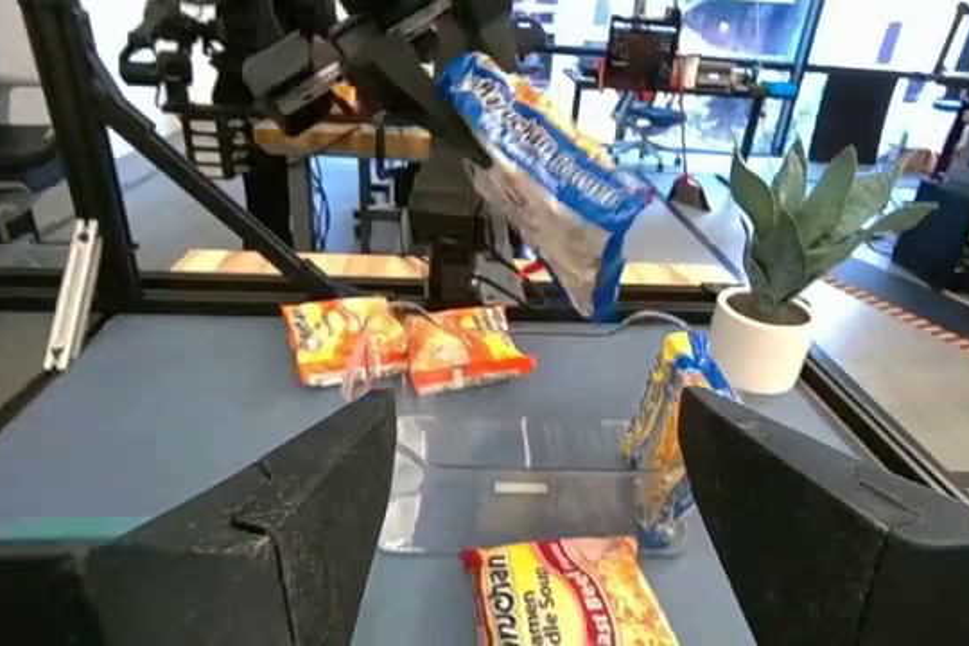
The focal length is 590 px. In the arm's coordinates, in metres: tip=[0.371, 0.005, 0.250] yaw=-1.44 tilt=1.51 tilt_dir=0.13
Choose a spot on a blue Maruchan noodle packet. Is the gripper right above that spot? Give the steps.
Blue Maruchan noodle packet: at (555, 185)
Where the gripper would land: below the picture
Error right in the picture: about 0.013 m
Error up in the picture: about 0.158 m
Picture right, in the arm's axes = (cos(yaw), sin(yaw)) = (cos(-1.44), sin(-1.44)) = (0.130, -0.991)
Picture up, in the arm's axes = (-sin(yaw), cos(yaw)) = (0.991, 0.130)
Move = error right * picture right + error up * picture up = 0.013 * (0.130, -0.991) + 0.158 * (0.991, 0.130) = (0.158, 0.008) m
New position = tip + move = (0.371, 0.005) + (0.158, 0.008) = (0.529, 0.013) m
Length of the move = sqrt(0.158^2 + 0.008^2) = 0.158 m
Lined up (within 0.02 m)? 0.158 >= 0.02, so no
